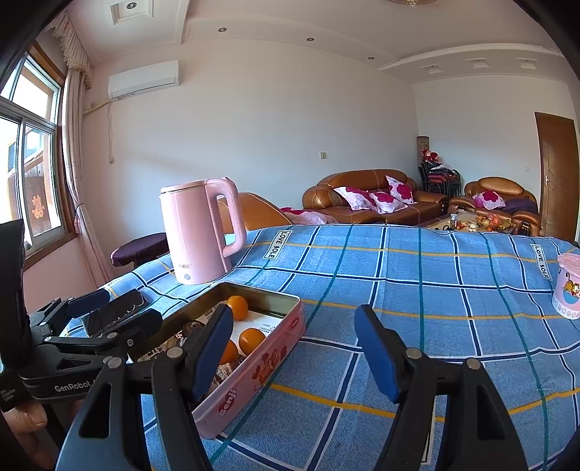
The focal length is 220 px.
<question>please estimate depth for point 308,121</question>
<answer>2.49m</answer>
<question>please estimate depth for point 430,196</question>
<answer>2.86m</answer>
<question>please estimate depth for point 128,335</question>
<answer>0.10m</answer>
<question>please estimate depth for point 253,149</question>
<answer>2.29m</answer>
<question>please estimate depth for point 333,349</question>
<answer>0.24m</answer>
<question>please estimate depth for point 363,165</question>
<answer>3.04m</answer>
